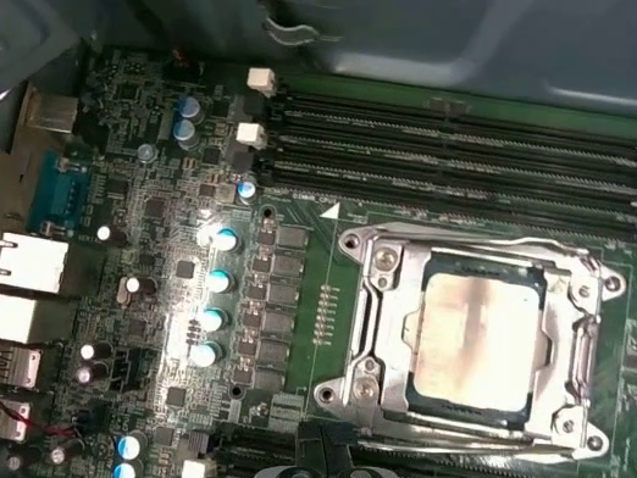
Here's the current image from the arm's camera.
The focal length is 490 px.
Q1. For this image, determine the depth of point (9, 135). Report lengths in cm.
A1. 15.6

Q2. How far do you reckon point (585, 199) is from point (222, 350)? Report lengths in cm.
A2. 14.4

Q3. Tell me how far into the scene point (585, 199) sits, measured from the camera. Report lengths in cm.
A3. 18.2

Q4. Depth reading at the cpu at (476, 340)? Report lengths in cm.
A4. 16.9

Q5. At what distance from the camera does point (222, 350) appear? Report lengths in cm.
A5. 17.5

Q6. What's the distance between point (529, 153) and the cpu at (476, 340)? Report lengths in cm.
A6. 7.2

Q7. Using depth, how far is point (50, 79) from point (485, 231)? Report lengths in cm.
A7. 16.6

